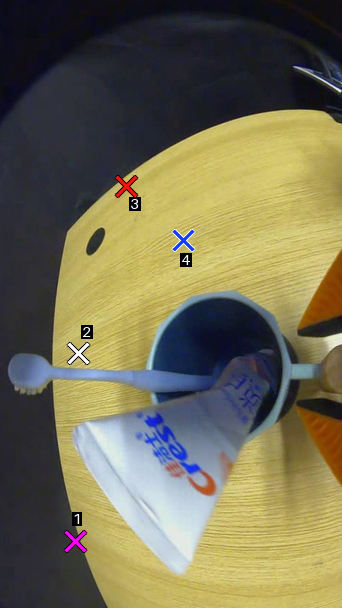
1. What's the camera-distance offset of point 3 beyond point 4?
approximately 5.5 in
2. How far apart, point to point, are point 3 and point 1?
approximately 28.9 in
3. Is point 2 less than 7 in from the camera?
nope
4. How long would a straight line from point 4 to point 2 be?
approximately 10.0 in
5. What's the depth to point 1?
approximately 9.9 in
